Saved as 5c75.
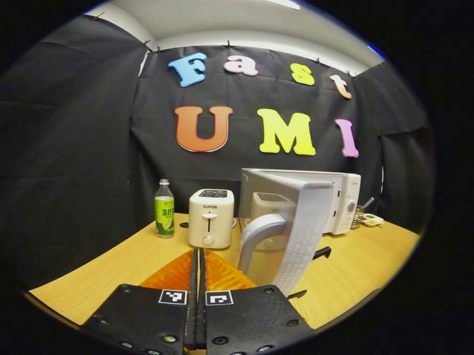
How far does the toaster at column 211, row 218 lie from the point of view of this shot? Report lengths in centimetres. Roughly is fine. It's roughly 37 cm from the lens.
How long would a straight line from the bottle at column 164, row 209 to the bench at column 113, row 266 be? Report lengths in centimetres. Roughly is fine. About 24 cm.
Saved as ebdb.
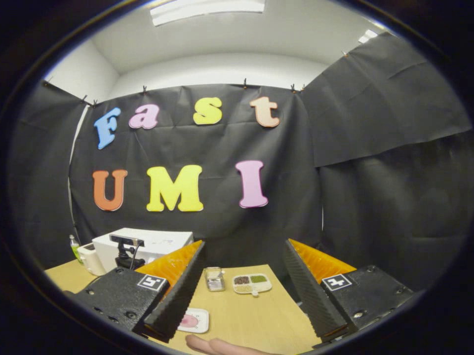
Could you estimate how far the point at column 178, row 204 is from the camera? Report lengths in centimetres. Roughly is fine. The point at column 178, row 204 sits about 87 cm away.
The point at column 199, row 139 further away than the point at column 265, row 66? No.
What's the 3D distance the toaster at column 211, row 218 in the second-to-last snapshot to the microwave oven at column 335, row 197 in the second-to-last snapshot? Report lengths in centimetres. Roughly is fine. Estimated: 39 cm.
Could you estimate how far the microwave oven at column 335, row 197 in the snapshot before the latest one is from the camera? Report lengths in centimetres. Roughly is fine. That's 43 cm.
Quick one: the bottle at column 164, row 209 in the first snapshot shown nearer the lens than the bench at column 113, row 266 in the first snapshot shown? No.
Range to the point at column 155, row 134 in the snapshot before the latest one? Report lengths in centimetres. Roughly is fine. Roughly 73 cm from the viewpoint.
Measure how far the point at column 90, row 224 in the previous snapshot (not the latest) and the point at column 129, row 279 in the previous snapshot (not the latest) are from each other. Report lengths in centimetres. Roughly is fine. Just about 52 cm.
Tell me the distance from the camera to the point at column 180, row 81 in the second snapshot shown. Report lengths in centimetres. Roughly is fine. Somewhere near 109 cm.
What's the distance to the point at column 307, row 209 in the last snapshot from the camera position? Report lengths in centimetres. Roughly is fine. 91 cm.
